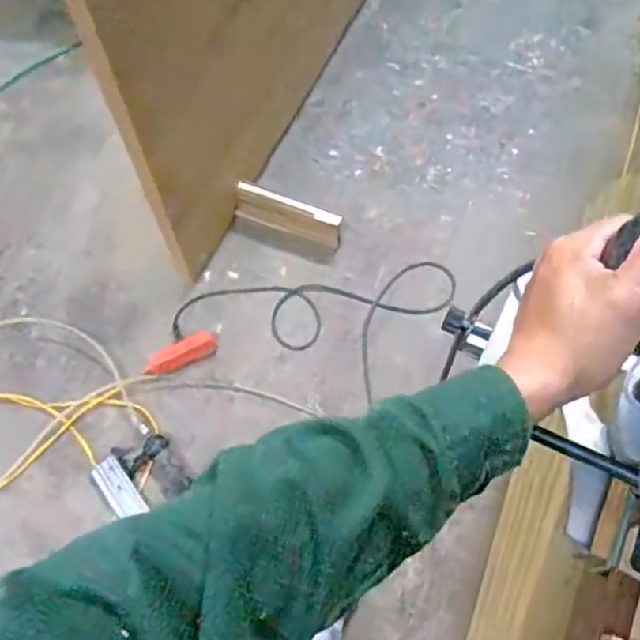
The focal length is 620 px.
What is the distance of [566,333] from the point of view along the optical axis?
13.44 inches

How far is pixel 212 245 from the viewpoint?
60.08 inches

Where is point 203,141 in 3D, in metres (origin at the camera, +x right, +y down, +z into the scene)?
(-0.270, -0.412, 1.441)

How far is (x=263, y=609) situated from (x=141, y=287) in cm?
134.6

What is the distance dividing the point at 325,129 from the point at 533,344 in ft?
4.828

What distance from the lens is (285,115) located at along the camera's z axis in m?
1.635

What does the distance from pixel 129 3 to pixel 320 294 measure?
719mm

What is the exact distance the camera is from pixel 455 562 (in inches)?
49.14

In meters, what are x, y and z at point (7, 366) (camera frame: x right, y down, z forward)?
(-0.720, 0.106, 1.435)

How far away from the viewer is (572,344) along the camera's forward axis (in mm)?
339

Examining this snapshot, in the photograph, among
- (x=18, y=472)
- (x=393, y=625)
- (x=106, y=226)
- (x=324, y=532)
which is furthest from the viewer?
(x=106, y=226)

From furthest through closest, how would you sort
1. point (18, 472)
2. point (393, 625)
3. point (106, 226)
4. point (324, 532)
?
point (106, 226)
point (18, 472)
point (393, 625)
point (324, 532)

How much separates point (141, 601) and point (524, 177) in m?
1.598

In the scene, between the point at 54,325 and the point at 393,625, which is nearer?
the point at 393,625

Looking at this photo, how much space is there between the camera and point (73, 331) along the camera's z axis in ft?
4.963

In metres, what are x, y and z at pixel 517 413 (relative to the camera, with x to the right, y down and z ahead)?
(0.106, 0.050, 0.334)

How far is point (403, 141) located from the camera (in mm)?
1725

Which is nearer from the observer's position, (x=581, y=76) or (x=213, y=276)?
(x=213, y=276)

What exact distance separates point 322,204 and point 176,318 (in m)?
0.487

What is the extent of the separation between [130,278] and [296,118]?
2.046ft

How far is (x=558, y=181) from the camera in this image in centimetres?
161.9

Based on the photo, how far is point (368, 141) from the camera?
1719mm

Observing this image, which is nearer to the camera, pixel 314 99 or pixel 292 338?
pixel 292 338
